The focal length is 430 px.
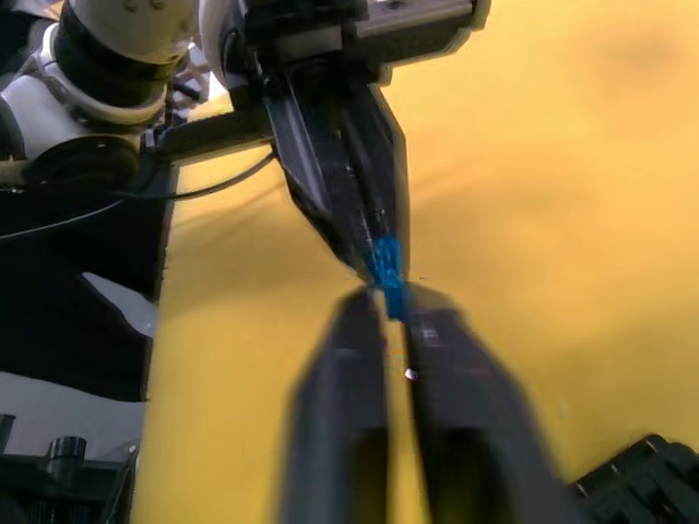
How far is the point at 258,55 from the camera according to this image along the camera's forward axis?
0.12 metres

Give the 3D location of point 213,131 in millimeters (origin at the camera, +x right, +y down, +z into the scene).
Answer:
(-45, -42, 140)

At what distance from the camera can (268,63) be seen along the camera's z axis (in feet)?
0.40

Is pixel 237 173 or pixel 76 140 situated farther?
pixel 237 173

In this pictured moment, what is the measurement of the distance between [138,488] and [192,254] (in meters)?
0.17

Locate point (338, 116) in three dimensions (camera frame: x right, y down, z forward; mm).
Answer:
(-4, -41, 122)

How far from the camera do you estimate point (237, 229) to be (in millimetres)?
339

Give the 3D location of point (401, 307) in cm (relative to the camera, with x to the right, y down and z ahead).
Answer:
(1.1, 1.0, 9.0)

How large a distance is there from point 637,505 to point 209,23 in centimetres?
21.4

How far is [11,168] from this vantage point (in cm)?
23.9

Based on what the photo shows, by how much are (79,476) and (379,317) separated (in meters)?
0.54

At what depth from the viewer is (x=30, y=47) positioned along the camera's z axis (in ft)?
0.84

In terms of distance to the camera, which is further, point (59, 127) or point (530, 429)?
point (59, 127)

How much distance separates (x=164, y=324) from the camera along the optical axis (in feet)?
1.01

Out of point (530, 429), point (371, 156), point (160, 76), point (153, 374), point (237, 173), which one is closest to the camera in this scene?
point (530, 429)

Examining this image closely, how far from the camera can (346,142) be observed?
0.12m

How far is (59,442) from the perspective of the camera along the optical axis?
1.572 feet

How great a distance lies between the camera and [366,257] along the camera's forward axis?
0.326 feet

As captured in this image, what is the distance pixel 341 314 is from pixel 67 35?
0.22m

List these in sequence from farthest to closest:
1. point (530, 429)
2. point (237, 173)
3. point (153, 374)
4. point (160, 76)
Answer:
point (237, 173), point (153, 374), point (160, 76), point (530, 429)

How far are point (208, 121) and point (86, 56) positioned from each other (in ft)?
0.39

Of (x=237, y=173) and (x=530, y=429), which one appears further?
(x=237, y=173)

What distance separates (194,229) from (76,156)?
125 mm
